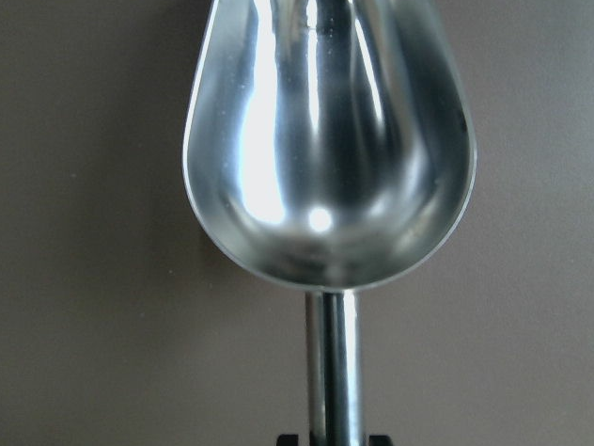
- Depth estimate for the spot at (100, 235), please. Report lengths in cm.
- 20cm
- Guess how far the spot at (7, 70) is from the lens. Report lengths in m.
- 0.19m
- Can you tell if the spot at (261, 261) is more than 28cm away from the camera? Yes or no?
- no
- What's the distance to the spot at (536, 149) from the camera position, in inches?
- 8in
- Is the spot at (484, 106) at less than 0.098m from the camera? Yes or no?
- no
